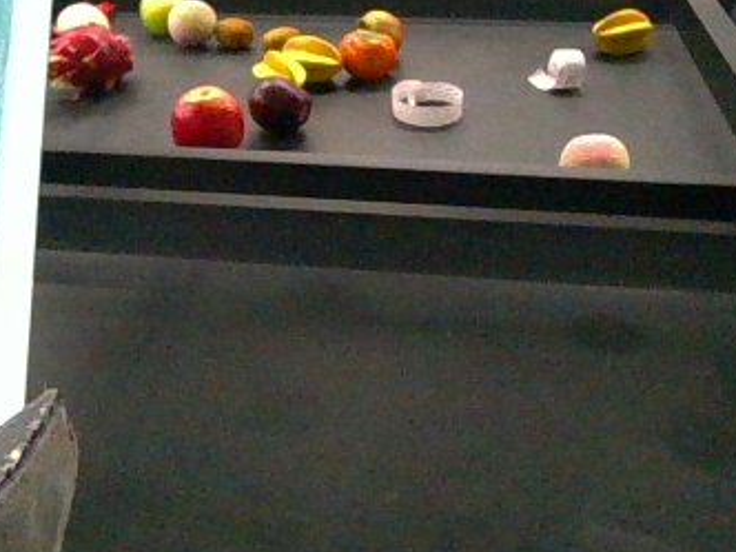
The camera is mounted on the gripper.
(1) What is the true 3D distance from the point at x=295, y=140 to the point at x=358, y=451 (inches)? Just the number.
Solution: 21.6
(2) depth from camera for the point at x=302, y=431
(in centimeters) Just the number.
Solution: 70.7
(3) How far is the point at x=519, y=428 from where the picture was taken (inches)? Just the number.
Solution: 27.9
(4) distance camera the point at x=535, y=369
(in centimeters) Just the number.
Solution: 76.4
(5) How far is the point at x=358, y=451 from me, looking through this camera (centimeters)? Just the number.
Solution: 69.0
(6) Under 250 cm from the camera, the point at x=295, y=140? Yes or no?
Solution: Yes
